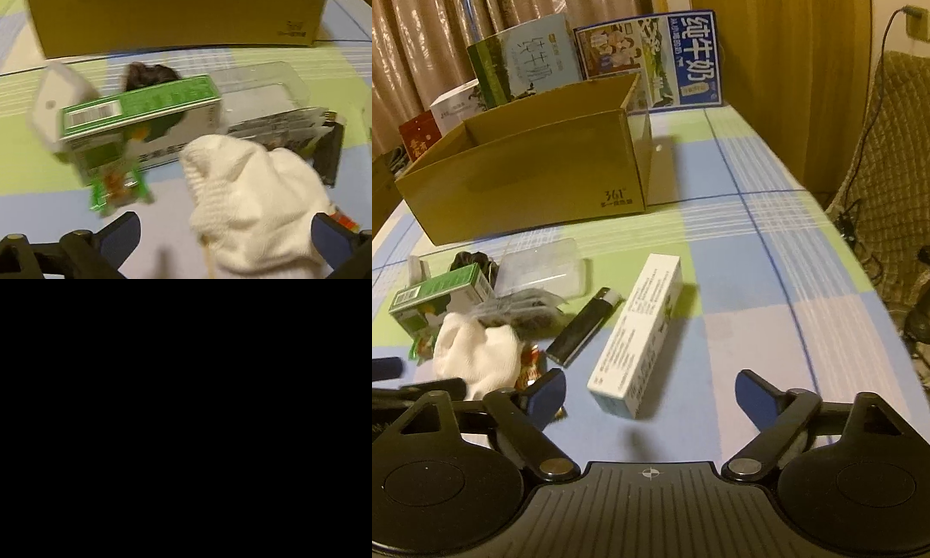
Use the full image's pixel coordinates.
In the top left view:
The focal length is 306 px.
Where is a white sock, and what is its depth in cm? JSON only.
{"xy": [255, 206], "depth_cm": 17.0}
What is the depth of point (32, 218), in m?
0.194
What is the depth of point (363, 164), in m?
0.257
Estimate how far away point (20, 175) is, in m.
0.216
